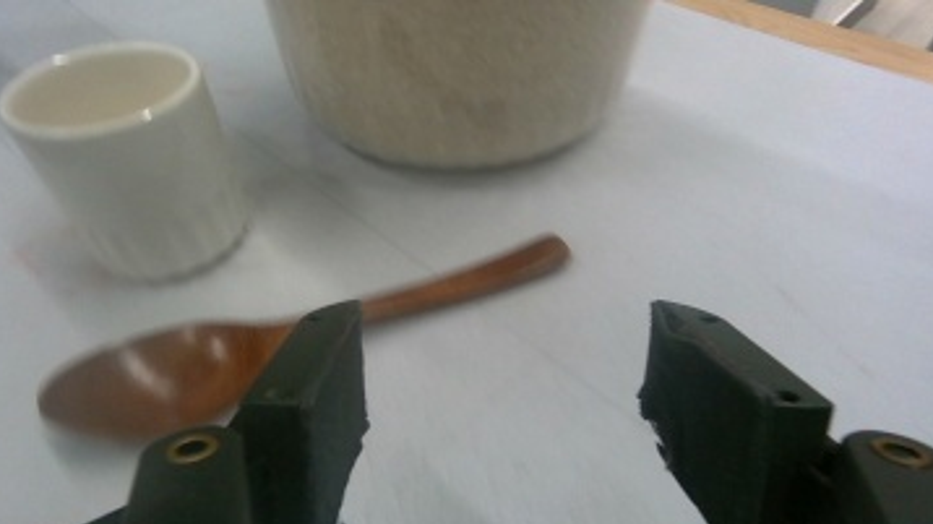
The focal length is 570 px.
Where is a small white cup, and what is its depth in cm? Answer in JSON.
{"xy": [144, 165], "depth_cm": 18.4}
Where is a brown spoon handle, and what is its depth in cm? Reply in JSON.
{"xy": [522, 264], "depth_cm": 22.0}
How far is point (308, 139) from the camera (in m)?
0.29
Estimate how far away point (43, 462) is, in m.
0.17
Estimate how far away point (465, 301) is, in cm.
21.2
